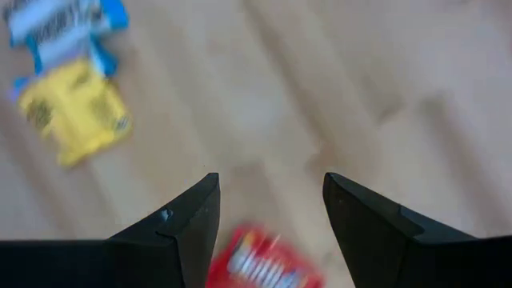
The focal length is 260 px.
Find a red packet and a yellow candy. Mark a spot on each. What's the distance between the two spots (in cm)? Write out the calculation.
Red packet: pixel (260, 263), depth ~ 20.6 cm
Yellow candy: pixel (70, 103), depth ~ 20.8 cm
Offset across the image ~ 19.9 cm
Depth offset = 20.8 - 20.6 = 0.2 cm
Total distance = sqrt(offset across the image**2 + depth offset**2) = sqrt(19.9**2 + 0.2**2) = 19.9 cm
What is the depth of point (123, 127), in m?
0.212
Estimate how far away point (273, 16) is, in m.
0.185
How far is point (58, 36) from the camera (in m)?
0.207
